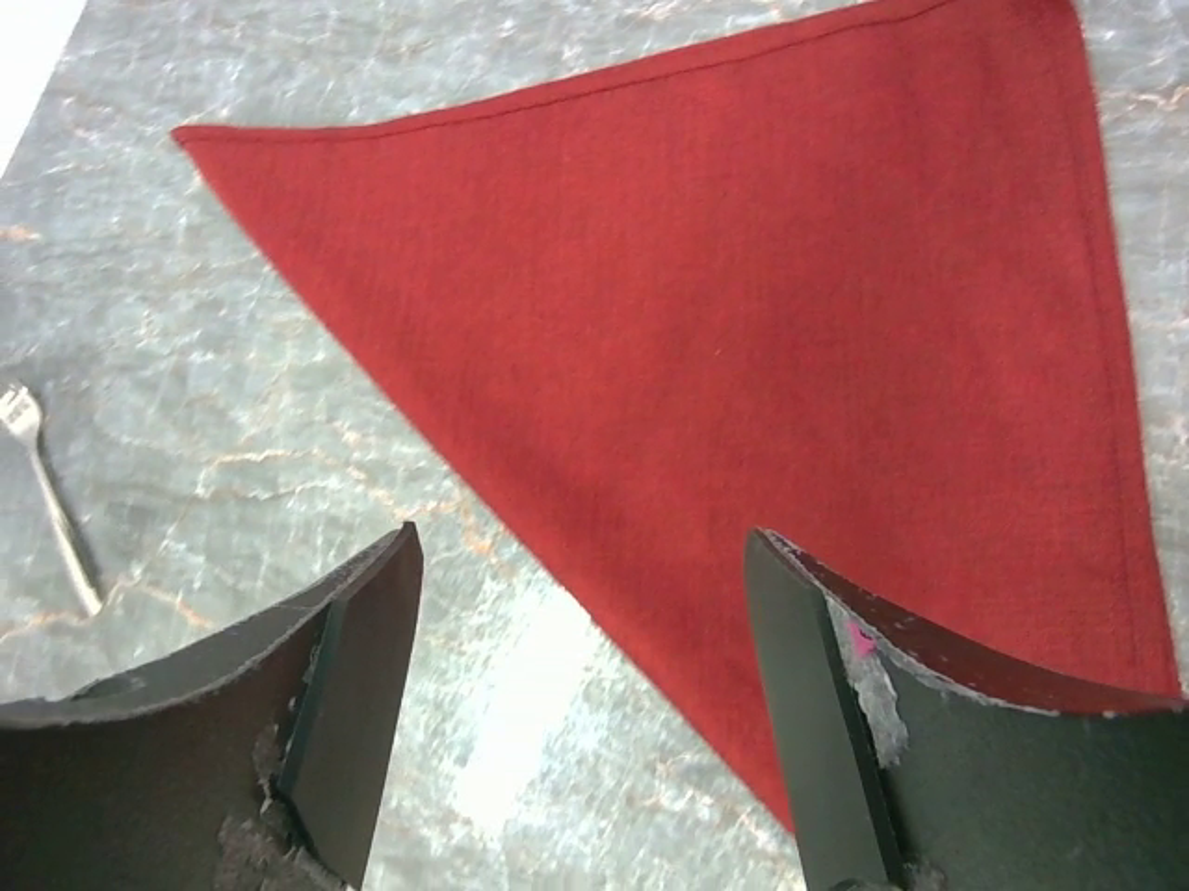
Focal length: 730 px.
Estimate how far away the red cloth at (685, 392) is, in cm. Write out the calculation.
Physical span ≈ 34.9 cm
Endpoints: (626, 66), (760, 796)
Apparent span = sqrt((760 - 626)^2 + (796 - 66)^2) = 742 px
Depth = focal length * physical span / apparent span = 730 * 34.9 / 742 = 34.3 cm
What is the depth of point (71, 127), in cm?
50.7
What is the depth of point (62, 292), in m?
0.483
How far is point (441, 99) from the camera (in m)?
0.406
